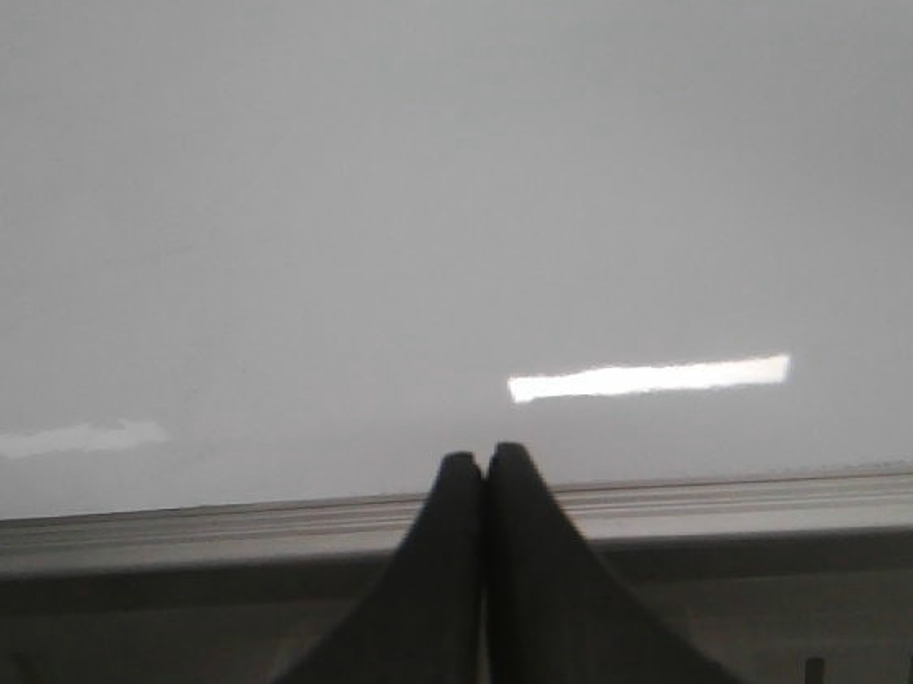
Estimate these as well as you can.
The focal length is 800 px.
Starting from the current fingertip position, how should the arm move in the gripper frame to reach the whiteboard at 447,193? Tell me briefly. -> Move the gripper 12 millimeters to the left, 5 millimeters up and 174 millimeters forward.
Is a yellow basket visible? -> no
